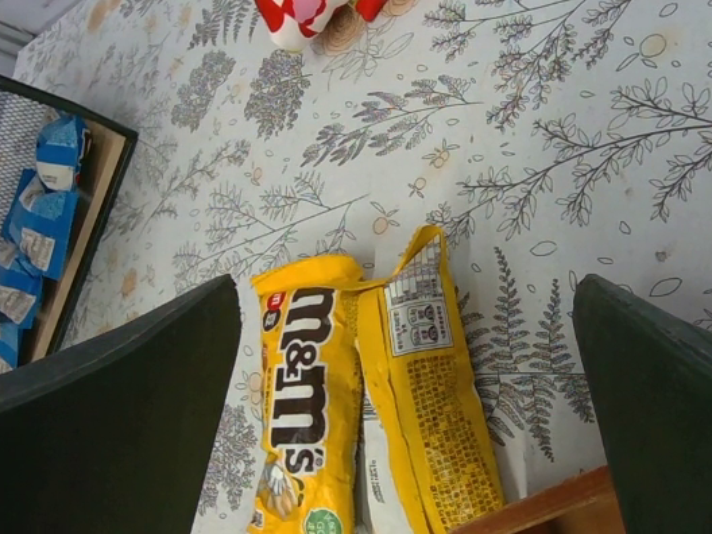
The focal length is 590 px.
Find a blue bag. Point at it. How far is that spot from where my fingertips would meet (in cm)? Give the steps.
Where the fingertips would meet: at (405, 289), depth ≈ 14.9 cm
Blue bag: at (8, 290), depth ≈ 44.3 cm
Ahead = object depth - fingertip depth = 44.3 - 14.9 = 29.4 cm
Right of the fingertips ≈ -30.6 cm
Down from the fingertips ≈ 3.8 cm
Distance = sqrt(ahead^2 + right^2 + down^2) = sqrt(29.4^2 + (-30.6)^2 + 3.8^2) = 42.6 cm
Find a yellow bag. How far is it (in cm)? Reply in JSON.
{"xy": [313, 389], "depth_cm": 24.1}
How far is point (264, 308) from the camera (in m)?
0.280
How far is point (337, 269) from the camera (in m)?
0.259
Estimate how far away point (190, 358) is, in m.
0.115
